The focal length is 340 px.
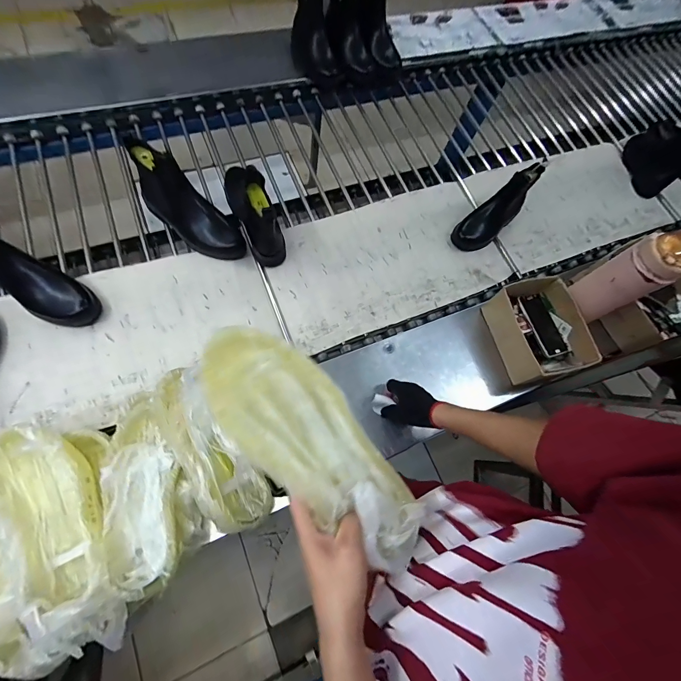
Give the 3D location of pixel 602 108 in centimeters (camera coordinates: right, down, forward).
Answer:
(104.7, -92.7, 137.3)

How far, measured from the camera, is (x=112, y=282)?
753 mm

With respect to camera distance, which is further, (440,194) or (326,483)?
(440,194)

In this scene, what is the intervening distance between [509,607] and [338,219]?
32.48 inches

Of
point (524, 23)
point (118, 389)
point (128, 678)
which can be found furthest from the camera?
point (524, 23)

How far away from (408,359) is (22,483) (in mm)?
694

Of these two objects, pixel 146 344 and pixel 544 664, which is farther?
pixel 146 344

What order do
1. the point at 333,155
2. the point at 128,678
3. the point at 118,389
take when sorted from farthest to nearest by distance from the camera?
the point at 128,678 > the point at 333,155 > the point at 118,389

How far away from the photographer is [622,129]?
1265 mm

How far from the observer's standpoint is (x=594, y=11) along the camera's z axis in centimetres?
166.2

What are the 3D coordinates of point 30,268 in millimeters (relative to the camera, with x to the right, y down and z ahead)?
(-598, -139, 664)

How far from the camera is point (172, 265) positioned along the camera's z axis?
79.2 centimetres

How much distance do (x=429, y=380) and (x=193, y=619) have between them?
1.148m

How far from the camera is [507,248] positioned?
3.144 ft

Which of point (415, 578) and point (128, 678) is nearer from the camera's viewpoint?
point (415, 578)

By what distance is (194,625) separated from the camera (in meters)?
1.132

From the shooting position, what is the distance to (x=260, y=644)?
1140 millimetres

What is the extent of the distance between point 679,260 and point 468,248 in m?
0.418

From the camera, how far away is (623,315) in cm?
79.8

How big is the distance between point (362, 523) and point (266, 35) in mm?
1621

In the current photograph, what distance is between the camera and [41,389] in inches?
25.85

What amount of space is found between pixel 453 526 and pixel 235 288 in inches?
25.11

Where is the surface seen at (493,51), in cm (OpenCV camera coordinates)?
(57.3, -108.0, 128.6)
